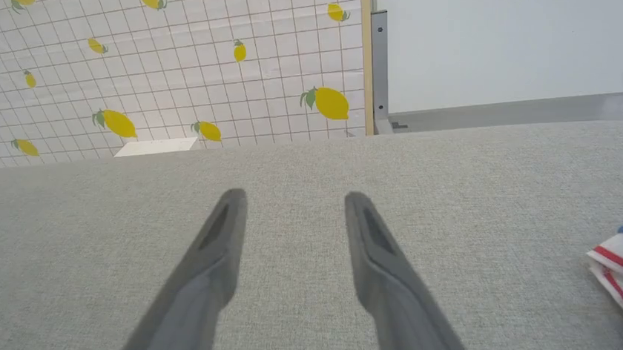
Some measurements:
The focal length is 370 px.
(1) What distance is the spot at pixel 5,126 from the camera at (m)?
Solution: 1.016 metres
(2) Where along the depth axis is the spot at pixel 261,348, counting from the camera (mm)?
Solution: 211 millimetres
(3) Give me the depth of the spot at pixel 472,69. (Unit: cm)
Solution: 103.8 centimetres
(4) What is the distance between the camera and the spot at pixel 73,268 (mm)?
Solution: 280 millimetres
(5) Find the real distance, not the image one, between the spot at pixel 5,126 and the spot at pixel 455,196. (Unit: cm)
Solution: 126.5 centimetres
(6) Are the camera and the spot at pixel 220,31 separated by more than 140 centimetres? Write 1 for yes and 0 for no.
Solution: 0
